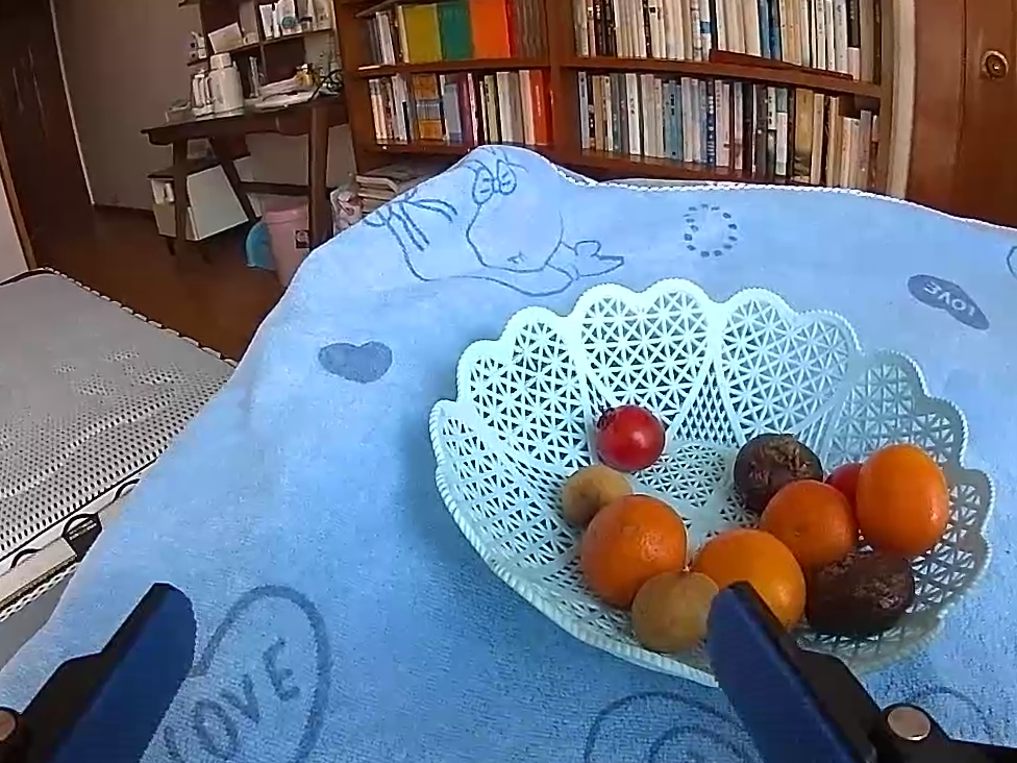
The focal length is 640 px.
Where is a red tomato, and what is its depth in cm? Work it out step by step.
Position in the image: (628, 436)
Edge pixels: (595, 438), (665, 438)
Span in pixels = 665 - 595 = 70 px
Physical span ≈ 3.1 cm
Depth = focal length × physical span / span in pixels = 640 × 3.1 / 70 = 28.3 cm
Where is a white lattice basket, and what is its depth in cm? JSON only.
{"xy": [750, 365], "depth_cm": 29.0}
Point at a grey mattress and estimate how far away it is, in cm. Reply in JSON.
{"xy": [32, 402], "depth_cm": 113.7}
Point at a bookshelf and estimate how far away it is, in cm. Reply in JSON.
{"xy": [726, 78], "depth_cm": 122.1}
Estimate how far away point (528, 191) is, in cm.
44.3
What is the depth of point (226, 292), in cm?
254.2
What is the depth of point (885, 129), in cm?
101.2
